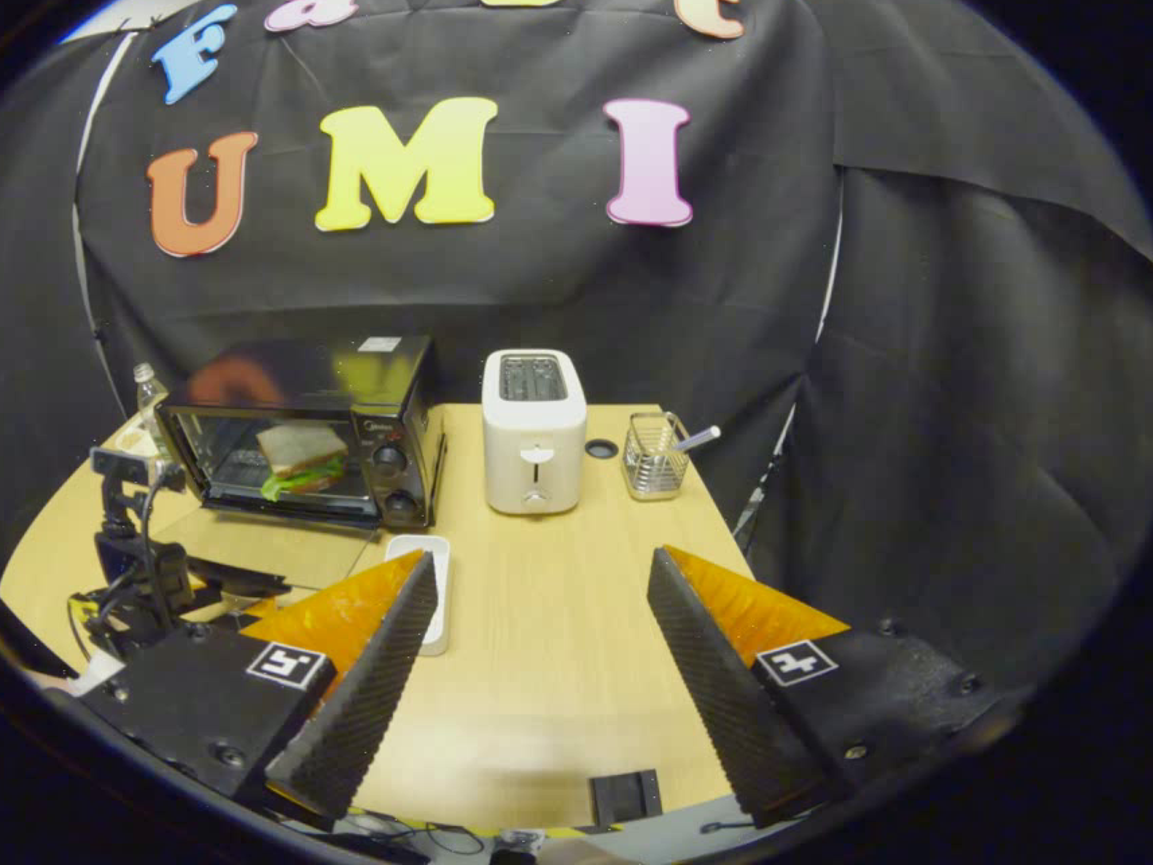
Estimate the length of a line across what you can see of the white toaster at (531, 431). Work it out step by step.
Real size ≈ 11.8 cm
Edges: (485, 431), (585, 431)
Size in pixels = 585 - 485 = 100 px
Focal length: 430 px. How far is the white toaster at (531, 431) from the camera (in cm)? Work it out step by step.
Depth = focal length × real size / size in pixels = 430 × 11.8 / 100 = 50.7 cm
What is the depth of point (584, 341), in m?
0.875
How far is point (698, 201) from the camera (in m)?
0.742
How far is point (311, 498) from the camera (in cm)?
51.2
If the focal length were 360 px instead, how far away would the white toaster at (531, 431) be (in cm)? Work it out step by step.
Depth = focal length × real size / size in pixels = 360 × 11.8 / 100 = 42.5 cm
